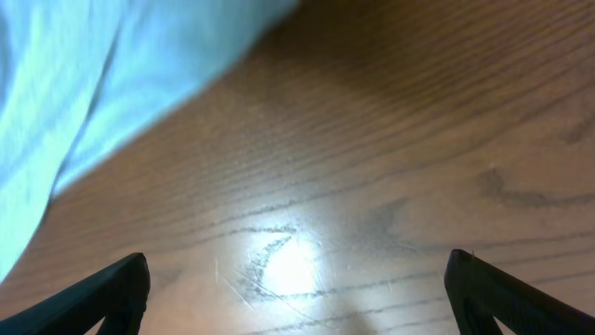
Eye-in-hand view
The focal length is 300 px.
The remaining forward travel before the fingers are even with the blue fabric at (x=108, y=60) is 12.4 cm.
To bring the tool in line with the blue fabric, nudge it left.
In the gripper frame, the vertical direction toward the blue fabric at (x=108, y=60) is up.
